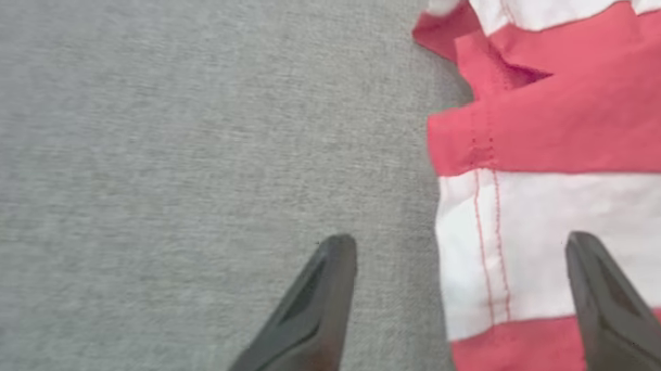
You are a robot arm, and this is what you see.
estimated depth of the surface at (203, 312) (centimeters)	15
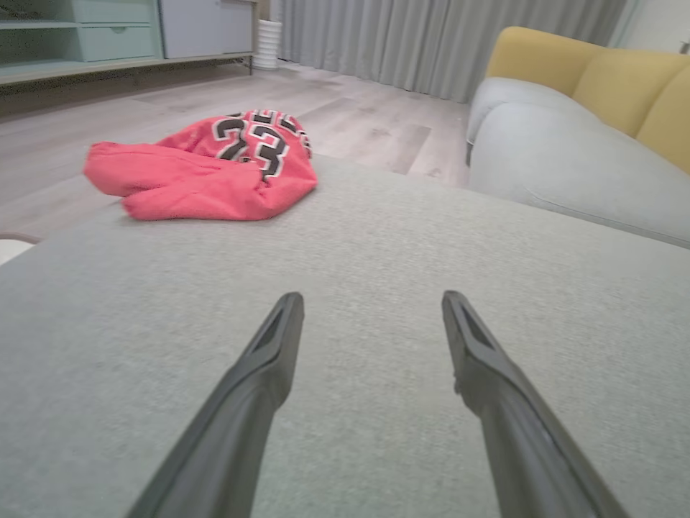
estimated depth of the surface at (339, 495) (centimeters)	16
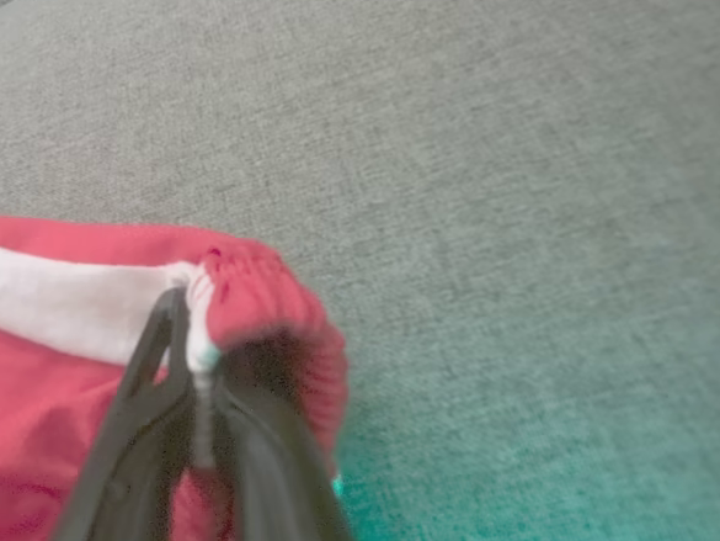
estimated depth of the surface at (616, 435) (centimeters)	10
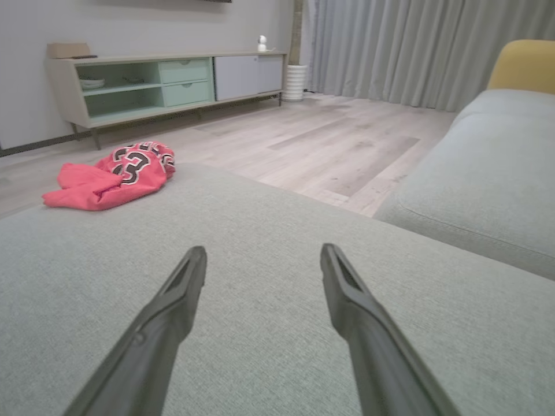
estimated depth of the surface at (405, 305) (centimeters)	25
